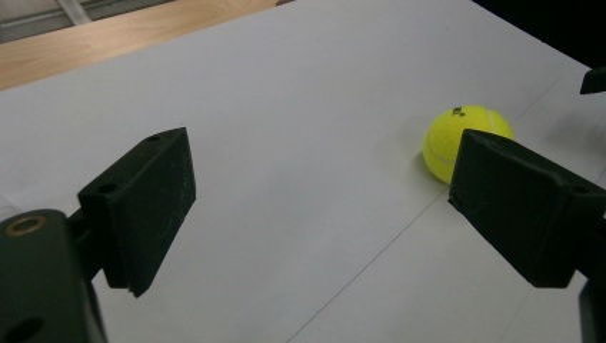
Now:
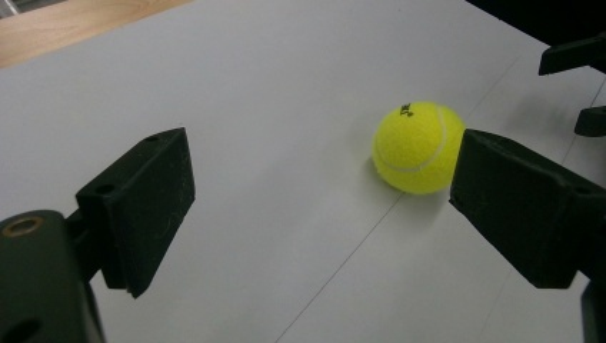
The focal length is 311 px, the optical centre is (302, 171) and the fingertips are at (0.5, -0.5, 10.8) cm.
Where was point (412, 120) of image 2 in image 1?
[464, 120]
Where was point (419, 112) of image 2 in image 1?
[470, 113]
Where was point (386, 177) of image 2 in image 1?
[434, 170]
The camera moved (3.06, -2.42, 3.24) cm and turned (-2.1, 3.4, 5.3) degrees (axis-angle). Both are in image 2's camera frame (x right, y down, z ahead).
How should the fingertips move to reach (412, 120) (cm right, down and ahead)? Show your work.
Match in image 1: (464, 120)
Lens distortion: small
Corrected for the turn = (464, 120) rotated by (2.1, -3.4, -5.3) degrees = (437, 96)
Disparity in x = 437 - 412 = 25 px
Pixels from centre = 437 - 302 = 135 px
Depth = (focal length · move right - pixels from centre · move ahead) / disparity = (311 · 3.06 - 135 · 3.24) / 25 = (951.66 - 437.4) / 25 = 514.26 / 25 = 20.6 cm
Right of the camera = (x - centre x) · depth / focal length = (412 - 302) · 20.6 / 311 = 7.3 cm
Down from the camera = (y - centre y) · depth / focal length = (120 - 171) · 20.6 / 311 = -3.4 cm
Offset = (right, down, depth) - fingertips = (7.3, -3.4, 20.6) - (0.5, -0.5, 10.8) = (6.8, -2.9, 9.8) cm
Between the fingers? no
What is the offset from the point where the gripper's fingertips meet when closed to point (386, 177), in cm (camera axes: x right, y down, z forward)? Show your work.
Match in image 1: (434, 170)
Lens distortion: small
Corrected for the turn = (434, 170) rotated by (2.1, -3.4, -5.3) degrees = (412, 148)
Disparity in y = 148 - 177 = -29 px
Pixels from centre = 148 - 171 = -23 px
Depth = (focal length · move down - pixels from centre · move ahead) / disparity = (311 · (-2.42) - (-23) · 3.24) / (-29) = (-752.62 - (-74.52)) / (-29) = -678.1 / (-29) = 23.4 cm
Right of the camera = (x - centre x) · depth / focal length = (386 - 302) · 23.4 / 311 = 6.3 cm
Down from the camera = (y - centre y) · depth / focal length = (177 - 171) · 23.4 / 311 = 0.5 cm
Offset = (right, down, depth) - fingertips = (6.3, 0.5, 23.4) - (0.5, -0.5, 10.8) = (5.8, 1.0, 12.6) cm
Between the fingers? no
